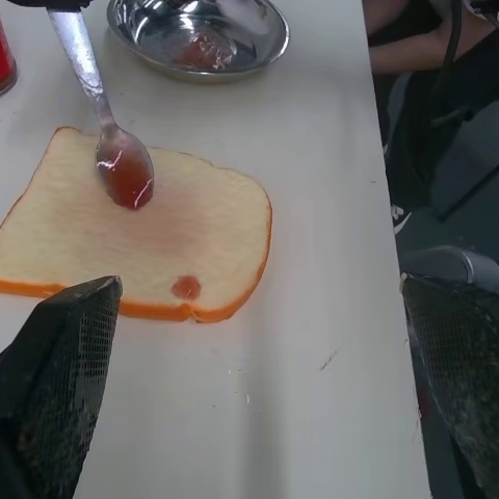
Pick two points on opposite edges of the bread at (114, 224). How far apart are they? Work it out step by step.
Physical size ≈ 13.4 cm
Edge pixels: (13, 206), (267, 252)
Size in pixels = √((267 − 13)² + (252 − 206)²) = 258 px
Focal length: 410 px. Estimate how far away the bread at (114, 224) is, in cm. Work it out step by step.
Distance = focal length × physical size / size in pixels = 410 × 13.4 / 258 = 21.3 cm
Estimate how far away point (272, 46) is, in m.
0.32
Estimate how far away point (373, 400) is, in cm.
18.9
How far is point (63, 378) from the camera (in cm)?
6.8
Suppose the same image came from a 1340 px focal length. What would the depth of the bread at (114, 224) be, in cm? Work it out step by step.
Distance = focal length × physical size / size in pixels = 1340 × 13.4 / 258 = 69.6 cm
